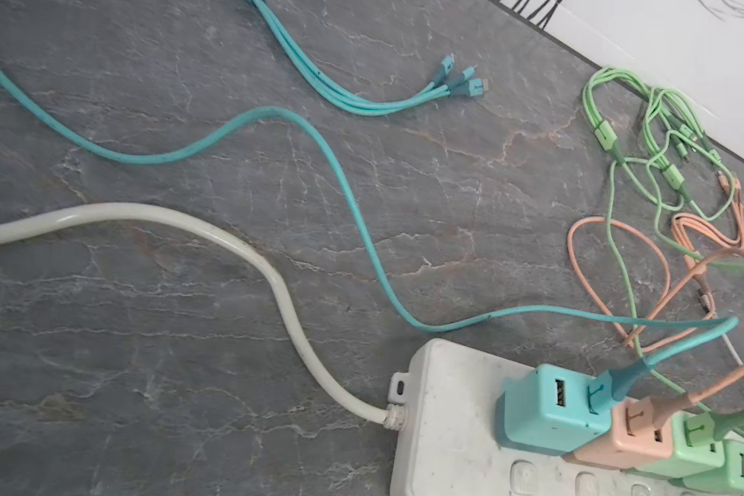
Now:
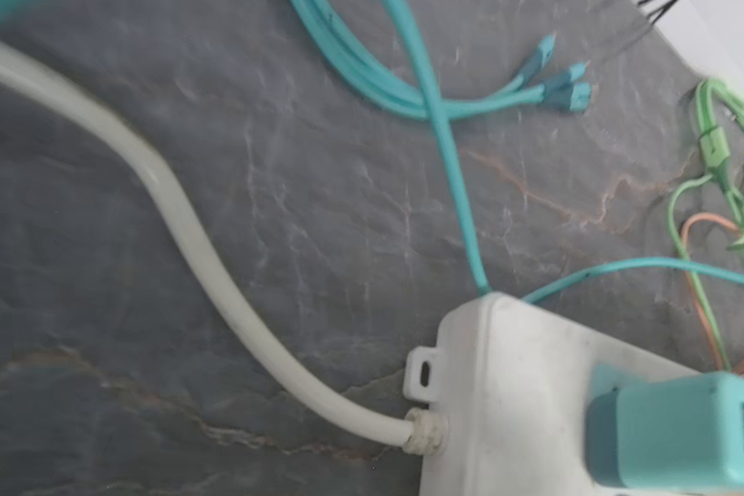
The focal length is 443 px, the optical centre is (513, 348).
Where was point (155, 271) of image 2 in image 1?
[260, 197]
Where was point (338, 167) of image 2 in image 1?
[334, 146]
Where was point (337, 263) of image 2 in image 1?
[340, 191]
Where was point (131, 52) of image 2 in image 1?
[234, 108]
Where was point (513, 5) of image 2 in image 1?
[424, 43]
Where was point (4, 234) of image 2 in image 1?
[204, 186]
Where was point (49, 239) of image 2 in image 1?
[219, 187]
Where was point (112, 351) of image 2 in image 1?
[250, 229]
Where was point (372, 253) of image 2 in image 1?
[358, 186]
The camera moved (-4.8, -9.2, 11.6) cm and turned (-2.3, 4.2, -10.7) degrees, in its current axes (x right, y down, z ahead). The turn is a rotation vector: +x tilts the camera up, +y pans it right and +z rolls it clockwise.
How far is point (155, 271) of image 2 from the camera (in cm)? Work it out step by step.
In image 1: (260, 197)
Lens distortion: small, but non-square pixels can throw off triangulation
Depth ≈ 10.4 cm
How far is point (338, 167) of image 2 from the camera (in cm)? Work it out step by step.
In image 1: (334, 146)
Lens distortion: small, but non-square pixels can throw off triangulation
Depth ≈ 13.7 cm
